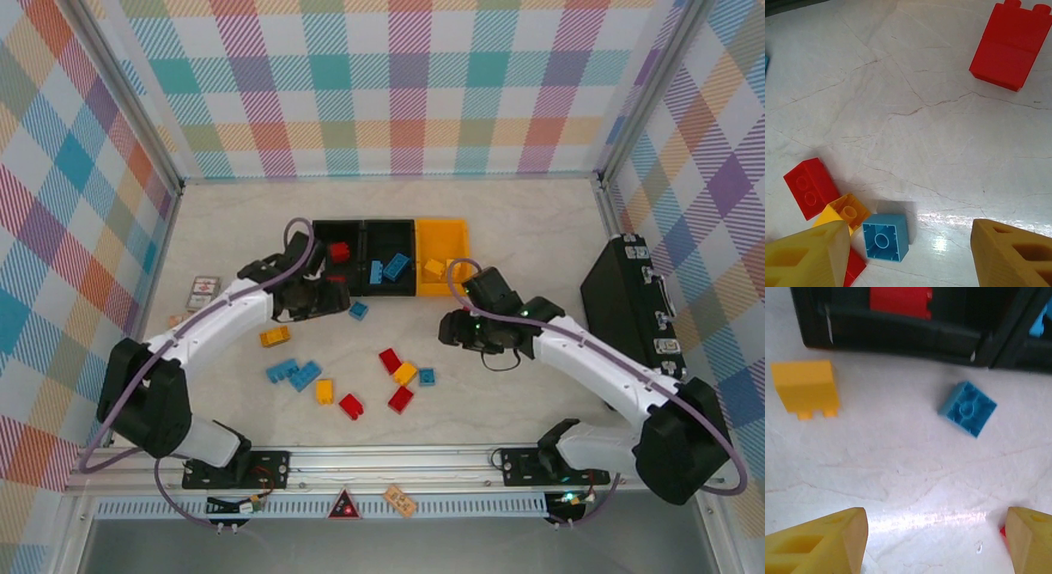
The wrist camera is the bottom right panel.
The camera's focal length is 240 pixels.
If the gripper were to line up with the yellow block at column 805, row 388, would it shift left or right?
left

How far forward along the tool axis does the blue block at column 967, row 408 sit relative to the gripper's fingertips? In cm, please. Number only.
10.9

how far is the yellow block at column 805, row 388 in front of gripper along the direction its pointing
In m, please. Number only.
0.066

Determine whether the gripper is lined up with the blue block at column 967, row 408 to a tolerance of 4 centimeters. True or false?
true

